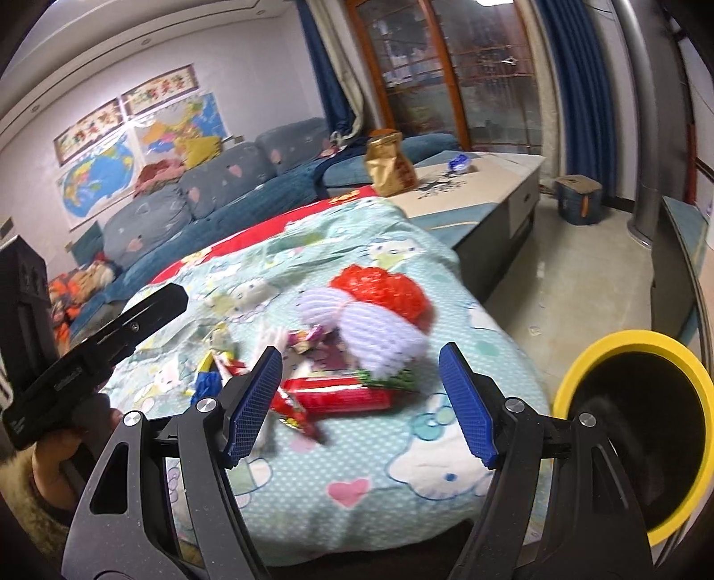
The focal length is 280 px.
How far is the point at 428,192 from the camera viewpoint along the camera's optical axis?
3.377 feet

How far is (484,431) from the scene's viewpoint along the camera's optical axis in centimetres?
6.7

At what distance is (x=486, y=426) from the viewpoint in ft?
0.219

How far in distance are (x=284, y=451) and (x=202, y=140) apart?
3.157m

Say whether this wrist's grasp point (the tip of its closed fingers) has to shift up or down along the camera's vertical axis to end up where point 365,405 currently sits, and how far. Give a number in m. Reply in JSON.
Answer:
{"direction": "down", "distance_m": 0.058}

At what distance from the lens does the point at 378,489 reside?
0.151 metres

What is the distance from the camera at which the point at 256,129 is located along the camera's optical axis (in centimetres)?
271.5

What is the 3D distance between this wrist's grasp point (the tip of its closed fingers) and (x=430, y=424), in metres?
0.102

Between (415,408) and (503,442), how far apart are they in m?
0.146

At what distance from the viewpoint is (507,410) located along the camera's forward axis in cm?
6.9

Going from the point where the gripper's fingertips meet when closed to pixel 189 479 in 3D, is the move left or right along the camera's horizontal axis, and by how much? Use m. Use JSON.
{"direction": "left", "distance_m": 0.042}

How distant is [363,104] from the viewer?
2.393 metres

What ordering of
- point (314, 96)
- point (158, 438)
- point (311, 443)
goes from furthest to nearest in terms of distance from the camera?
1. point (314, 96)
2. point (311, 443)
3. point (158, 438)

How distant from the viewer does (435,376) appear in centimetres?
21.6

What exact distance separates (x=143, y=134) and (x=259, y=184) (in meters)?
1.490

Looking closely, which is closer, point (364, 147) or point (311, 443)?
point (311, 443)

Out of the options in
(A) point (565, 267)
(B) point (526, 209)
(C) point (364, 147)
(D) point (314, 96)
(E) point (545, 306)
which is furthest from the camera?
(D) point (314, 96)

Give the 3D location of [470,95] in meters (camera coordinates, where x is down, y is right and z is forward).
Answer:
(-1.651, 0.991, 1.842)

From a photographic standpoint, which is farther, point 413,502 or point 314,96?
point 314,96

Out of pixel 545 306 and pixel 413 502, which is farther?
pixel 545 306

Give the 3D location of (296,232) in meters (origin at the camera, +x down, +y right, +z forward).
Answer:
(-0.100, -0.116, 0.517)

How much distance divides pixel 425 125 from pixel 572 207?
172.1cm

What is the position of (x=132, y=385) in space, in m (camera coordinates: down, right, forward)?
(0.168, -0.374, 0.320)

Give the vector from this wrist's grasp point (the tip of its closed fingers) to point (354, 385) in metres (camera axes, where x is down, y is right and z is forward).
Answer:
(0.042, -0.003, 0.076)

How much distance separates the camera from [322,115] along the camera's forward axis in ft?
9.730

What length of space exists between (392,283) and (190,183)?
106.33 inches

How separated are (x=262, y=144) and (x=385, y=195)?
2.218 metres
